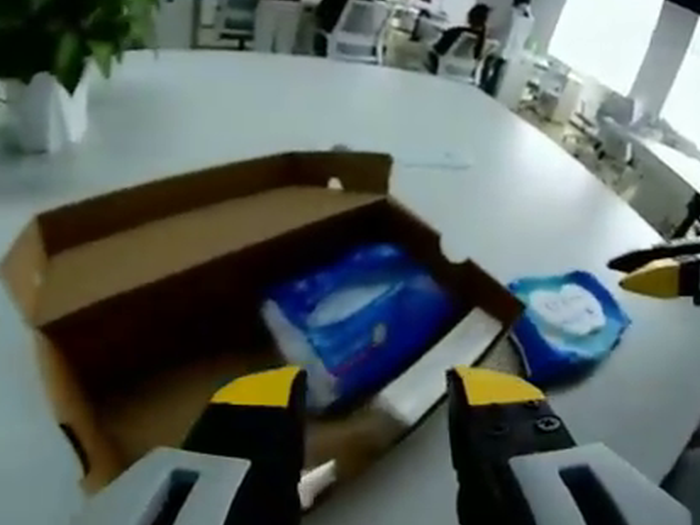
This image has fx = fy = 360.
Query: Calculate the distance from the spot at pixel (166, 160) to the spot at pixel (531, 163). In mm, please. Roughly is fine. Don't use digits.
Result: seven hundred four millimetres
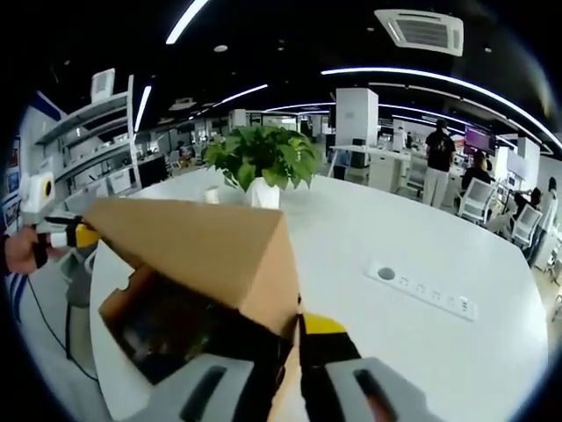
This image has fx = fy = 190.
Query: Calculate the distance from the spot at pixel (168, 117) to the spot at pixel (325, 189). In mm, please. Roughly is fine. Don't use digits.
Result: six thousand one hundred twenty-seven millimetres
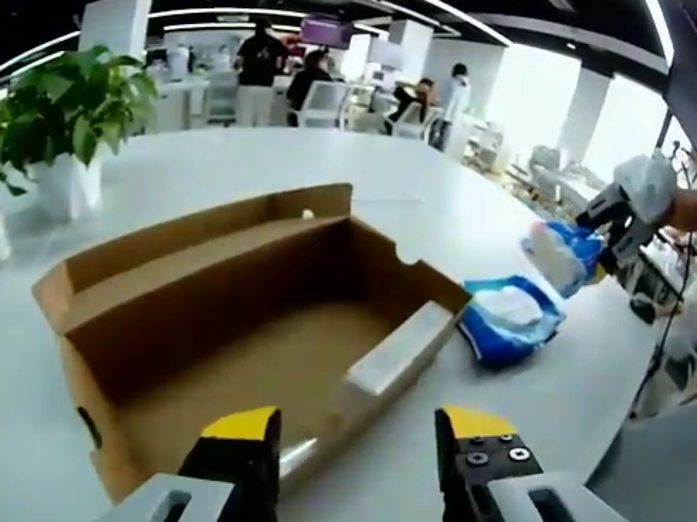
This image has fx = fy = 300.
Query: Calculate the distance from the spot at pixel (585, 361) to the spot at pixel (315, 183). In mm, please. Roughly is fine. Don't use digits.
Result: five hundred eighty-three millimetres
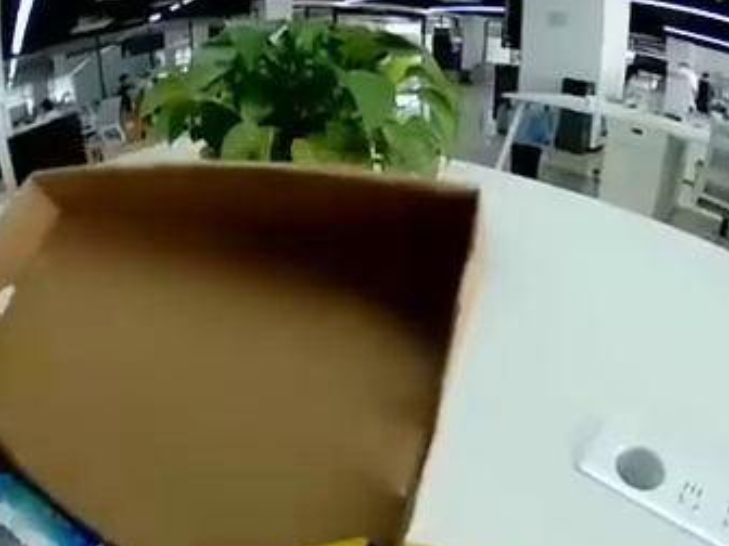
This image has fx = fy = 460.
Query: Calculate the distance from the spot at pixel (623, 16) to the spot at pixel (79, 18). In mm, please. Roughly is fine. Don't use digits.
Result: six thousand four hundred millimetres
